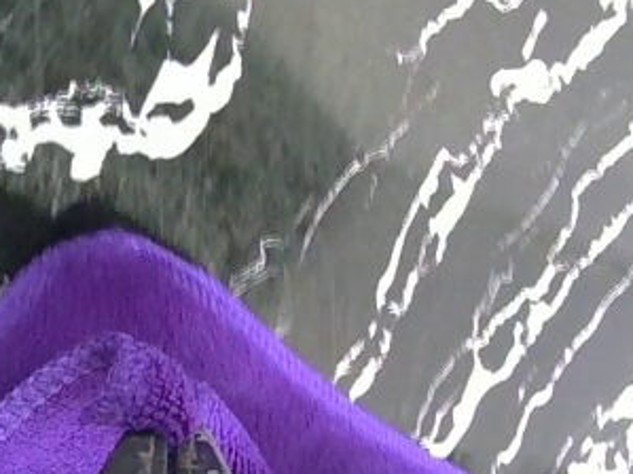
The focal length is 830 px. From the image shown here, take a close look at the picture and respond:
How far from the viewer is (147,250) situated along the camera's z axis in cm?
17.6

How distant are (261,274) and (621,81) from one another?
5.03 inches

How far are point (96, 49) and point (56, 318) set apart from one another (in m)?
0.05

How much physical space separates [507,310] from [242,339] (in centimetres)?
10.7

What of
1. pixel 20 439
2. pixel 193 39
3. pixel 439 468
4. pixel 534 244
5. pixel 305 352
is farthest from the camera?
pixel 534 244

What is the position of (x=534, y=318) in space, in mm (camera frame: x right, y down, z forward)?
(69, 27, 279)

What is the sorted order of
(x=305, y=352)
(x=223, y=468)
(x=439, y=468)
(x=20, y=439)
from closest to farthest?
(x=223, y=468) → (x=20, y=439) → (x=305, y=352) → (x=439, y=468)

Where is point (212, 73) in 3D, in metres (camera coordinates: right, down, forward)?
(-0.022, -0.034, 0.176)

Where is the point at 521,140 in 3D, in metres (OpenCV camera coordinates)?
(0.055, -0.026, 0.243)

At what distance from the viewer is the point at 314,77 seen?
0.19 meters

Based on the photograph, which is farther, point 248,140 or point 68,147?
point 248,140

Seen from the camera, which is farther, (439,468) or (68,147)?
(439,468)

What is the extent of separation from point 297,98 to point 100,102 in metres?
0.05

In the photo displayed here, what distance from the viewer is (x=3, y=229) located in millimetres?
157

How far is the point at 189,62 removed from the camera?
172mm

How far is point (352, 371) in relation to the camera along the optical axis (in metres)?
0.23

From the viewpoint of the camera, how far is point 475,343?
0.869ft

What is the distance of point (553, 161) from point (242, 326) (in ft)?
0.37

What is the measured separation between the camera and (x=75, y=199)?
6.50 inches

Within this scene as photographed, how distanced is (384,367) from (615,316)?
10.9cm

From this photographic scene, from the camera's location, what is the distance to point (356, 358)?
0.766 ft

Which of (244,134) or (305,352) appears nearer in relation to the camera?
(244,134)

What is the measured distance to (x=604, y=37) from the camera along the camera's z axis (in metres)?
0.25
